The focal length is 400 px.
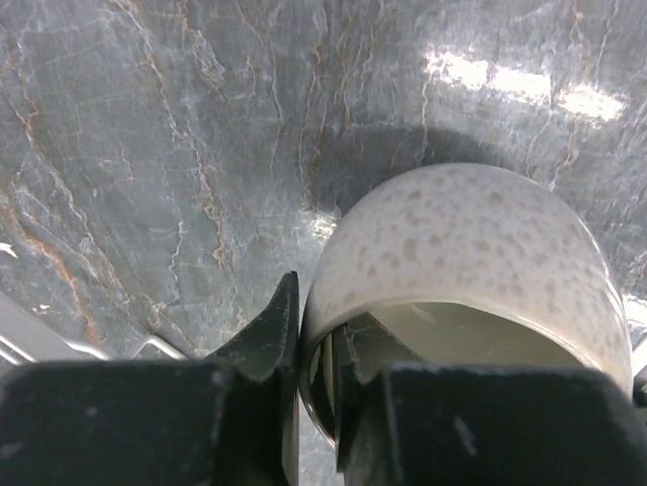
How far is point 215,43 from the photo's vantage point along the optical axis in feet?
0.483

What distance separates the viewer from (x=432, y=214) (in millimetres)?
99

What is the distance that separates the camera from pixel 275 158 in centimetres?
16.6

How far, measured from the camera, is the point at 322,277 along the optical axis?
113 mm

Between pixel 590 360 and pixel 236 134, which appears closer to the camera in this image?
pixel 590 360

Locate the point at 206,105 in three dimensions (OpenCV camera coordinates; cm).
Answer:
(-4.7, -5.6, 15.9)

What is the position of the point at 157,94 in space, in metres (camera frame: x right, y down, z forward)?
(-0.067, -0.061, 0.159)

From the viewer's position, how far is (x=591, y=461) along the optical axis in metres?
0.029

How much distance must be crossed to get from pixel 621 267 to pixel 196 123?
0.192 meters

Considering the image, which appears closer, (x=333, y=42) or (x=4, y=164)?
(x=333, y=42)

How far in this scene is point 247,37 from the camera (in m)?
0.145

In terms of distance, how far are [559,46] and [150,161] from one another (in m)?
0.166

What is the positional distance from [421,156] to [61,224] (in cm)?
17.6

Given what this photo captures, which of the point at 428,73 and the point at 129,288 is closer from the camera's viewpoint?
the point at 428,73

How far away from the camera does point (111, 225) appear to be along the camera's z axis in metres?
0.192

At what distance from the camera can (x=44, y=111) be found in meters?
0.168

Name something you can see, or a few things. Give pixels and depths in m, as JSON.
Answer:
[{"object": "speckled cream-white mug", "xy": [465, 254], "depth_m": 0.089}]

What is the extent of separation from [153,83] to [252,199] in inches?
2.40
